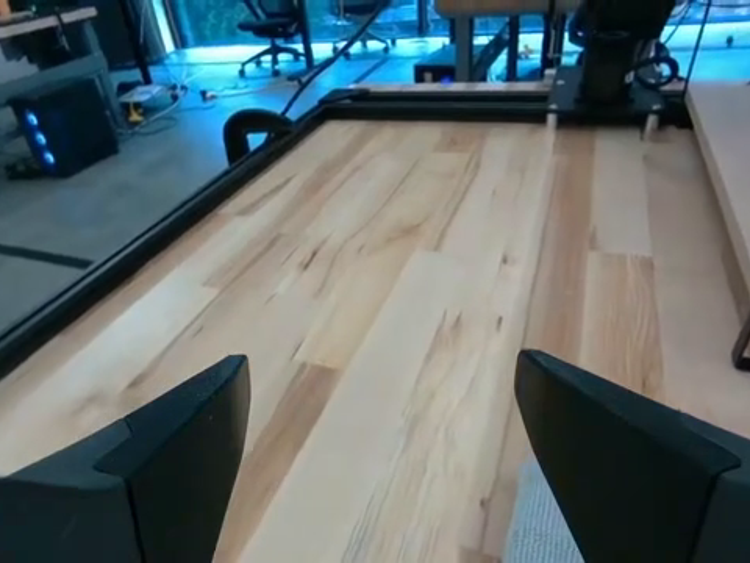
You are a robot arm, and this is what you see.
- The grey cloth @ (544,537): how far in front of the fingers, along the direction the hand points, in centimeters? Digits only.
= 5.5
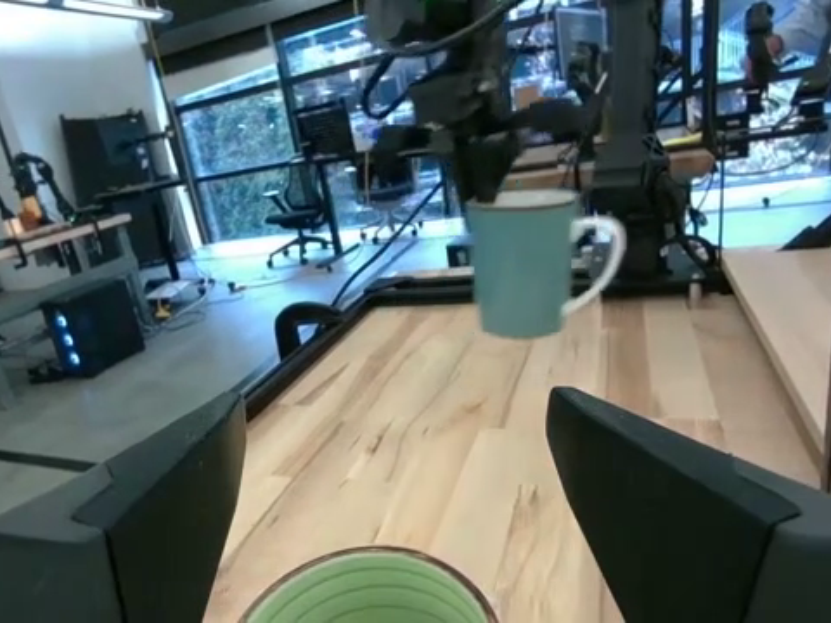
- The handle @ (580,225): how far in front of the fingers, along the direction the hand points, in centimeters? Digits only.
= 38.1
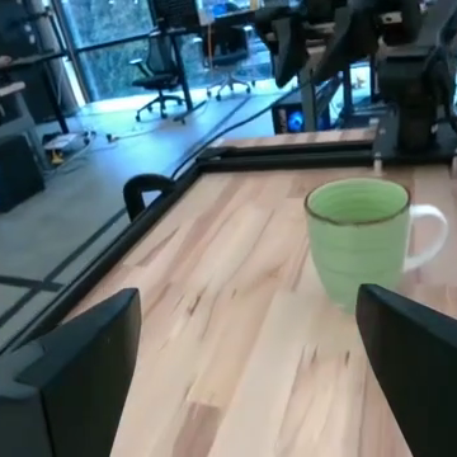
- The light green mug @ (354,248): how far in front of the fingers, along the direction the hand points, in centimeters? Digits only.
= 20.9
